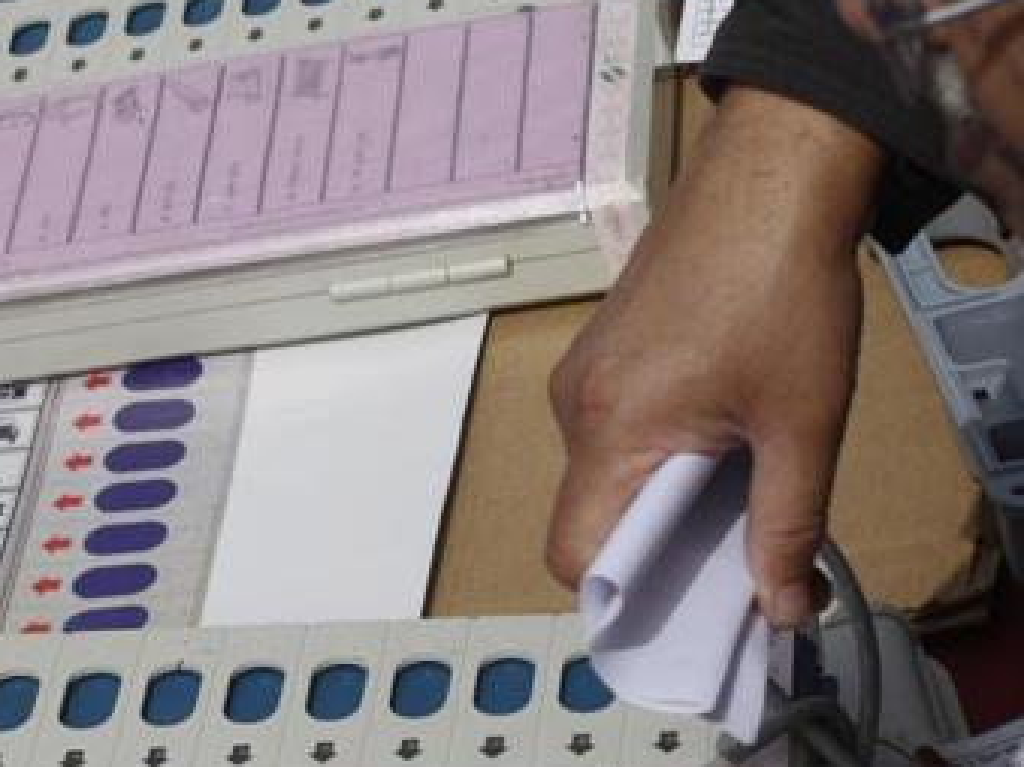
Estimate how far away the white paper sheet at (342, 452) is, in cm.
185.0
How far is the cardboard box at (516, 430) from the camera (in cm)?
180.9
